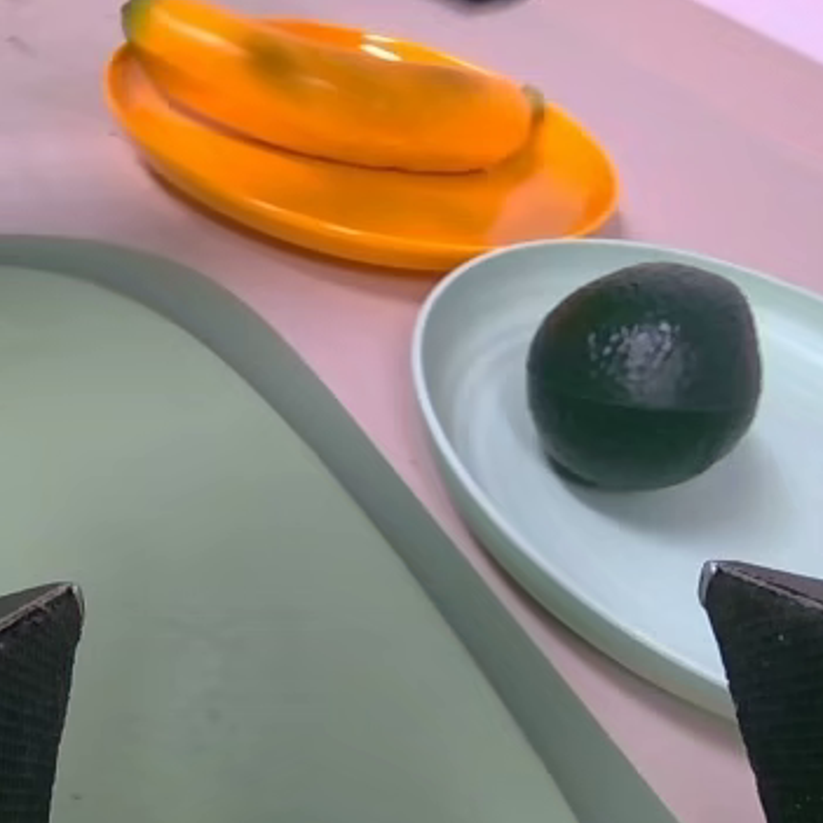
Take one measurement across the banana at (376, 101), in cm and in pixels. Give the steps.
Real size ≈ 16.5 cm
Edge pixels: (123, 51), (528, 132)
Size in pixels = √((528 − 123)² + (132 − 51)²) = 413 px
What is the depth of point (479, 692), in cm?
19.4
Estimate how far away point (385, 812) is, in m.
0.171
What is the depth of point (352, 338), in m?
0.279
